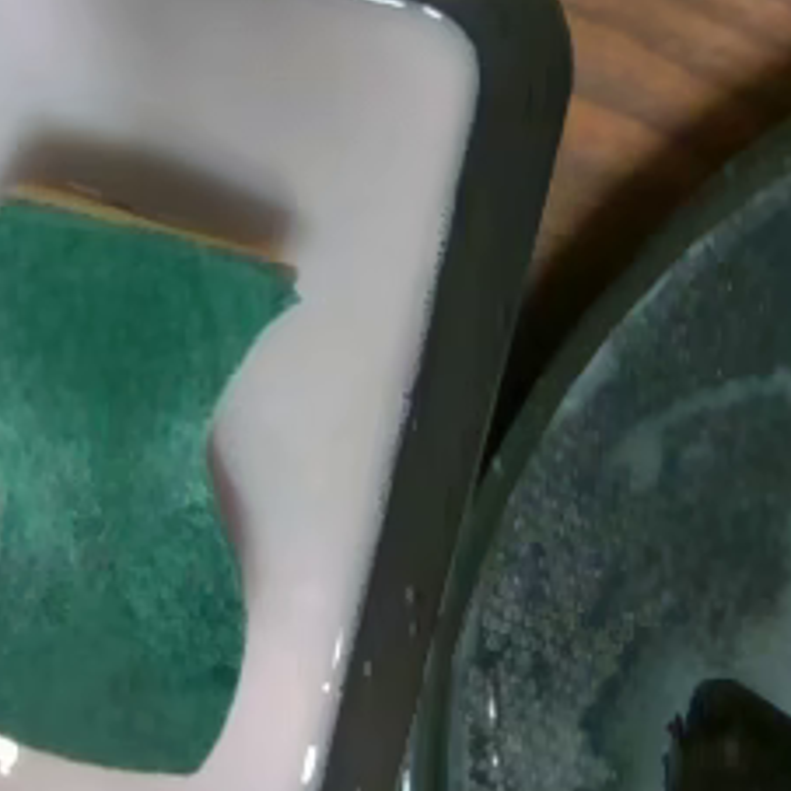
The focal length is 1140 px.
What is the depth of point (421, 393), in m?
0.262
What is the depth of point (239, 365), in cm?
25.7
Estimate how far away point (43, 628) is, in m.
0.239
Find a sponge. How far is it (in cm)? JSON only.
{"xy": [106, 320], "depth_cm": 22.7}
